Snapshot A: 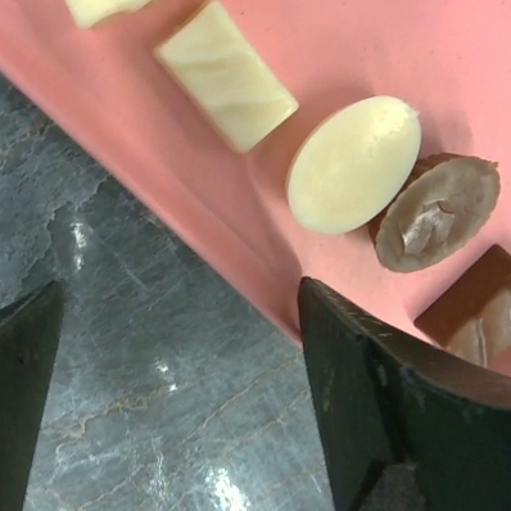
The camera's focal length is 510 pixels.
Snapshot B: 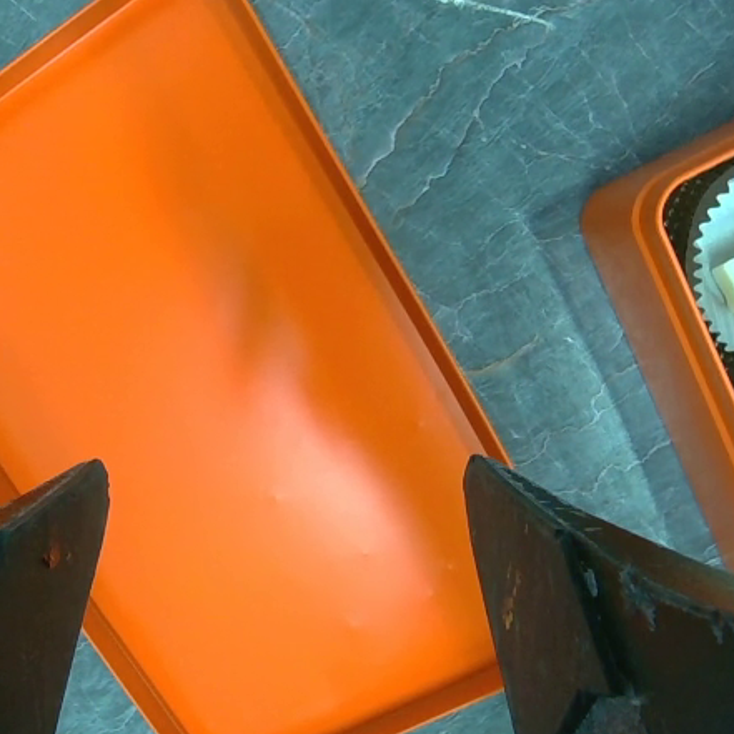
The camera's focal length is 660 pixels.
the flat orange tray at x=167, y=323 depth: 10.8 inches
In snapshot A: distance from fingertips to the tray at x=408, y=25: 3.8 inches
